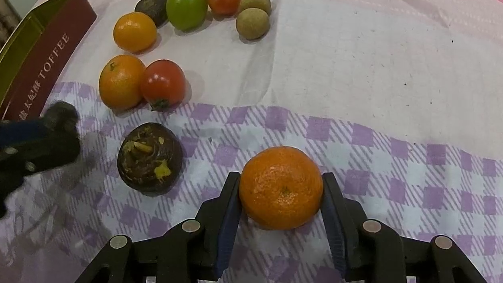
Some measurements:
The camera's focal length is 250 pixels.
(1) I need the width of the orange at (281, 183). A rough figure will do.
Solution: Approx. 4 cm.
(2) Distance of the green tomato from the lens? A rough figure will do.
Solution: Approx. 17 cm.
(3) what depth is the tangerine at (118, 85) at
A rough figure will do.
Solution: Approx. 14 cm.
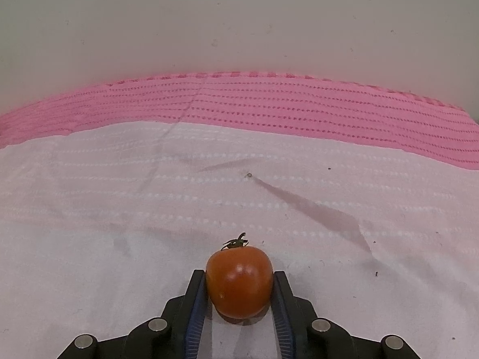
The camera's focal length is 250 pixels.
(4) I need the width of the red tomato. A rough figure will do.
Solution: Approx. 3 cm.
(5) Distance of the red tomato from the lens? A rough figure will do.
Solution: Approx. 10 cm.
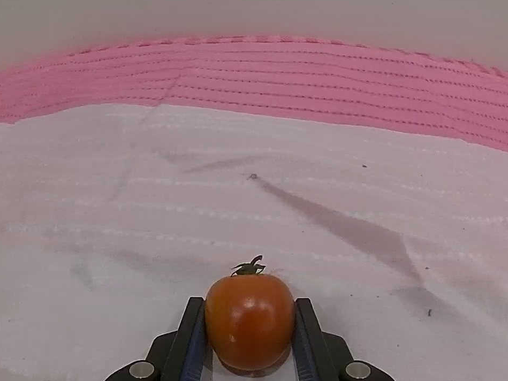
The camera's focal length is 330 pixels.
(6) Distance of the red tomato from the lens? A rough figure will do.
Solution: Approx. 10 cm.
